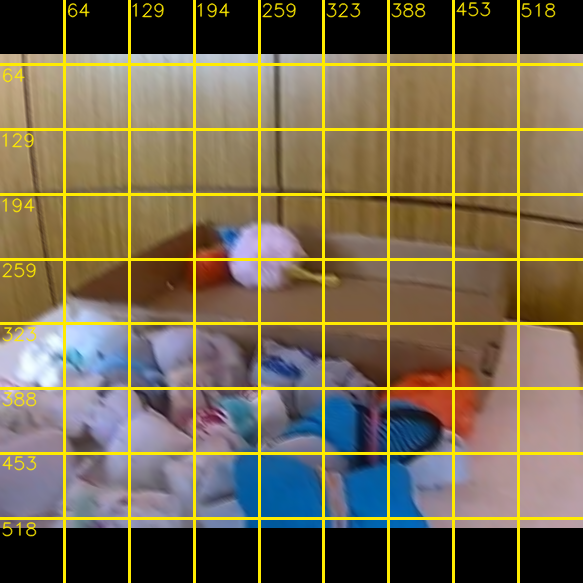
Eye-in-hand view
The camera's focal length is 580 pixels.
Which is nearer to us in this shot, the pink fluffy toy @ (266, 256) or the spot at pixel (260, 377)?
the spot at pixel (260, 377)
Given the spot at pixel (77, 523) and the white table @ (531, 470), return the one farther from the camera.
the white table @ (531, 470)
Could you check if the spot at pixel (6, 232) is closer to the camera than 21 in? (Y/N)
N
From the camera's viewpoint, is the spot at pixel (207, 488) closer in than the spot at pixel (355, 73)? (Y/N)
Y
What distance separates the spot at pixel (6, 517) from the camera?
10 in
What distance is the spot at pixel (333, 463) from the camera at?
10 in
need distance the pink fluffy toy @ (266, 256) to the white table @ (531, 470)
12 in
